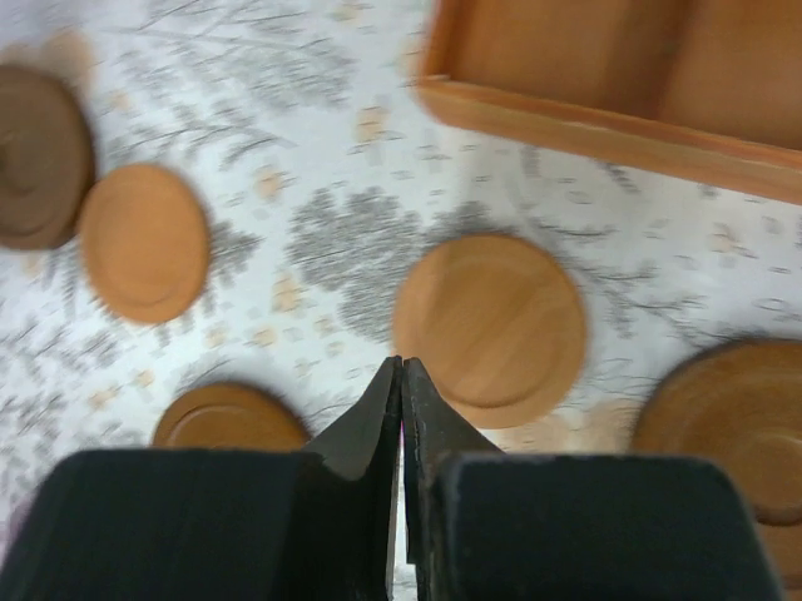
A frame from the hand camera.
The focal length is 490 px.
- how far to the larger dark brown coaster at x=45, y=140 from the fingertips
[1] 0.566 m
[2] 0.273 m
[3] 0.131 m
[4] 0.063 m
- [2]
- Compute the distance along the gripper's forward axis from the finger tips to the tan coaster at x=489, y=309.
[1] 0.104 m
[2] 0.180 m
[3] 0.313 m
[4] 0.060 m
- [4]
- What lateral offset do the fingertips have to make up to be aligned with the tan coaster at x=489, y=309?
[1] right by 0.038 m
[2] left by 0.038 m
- [1]
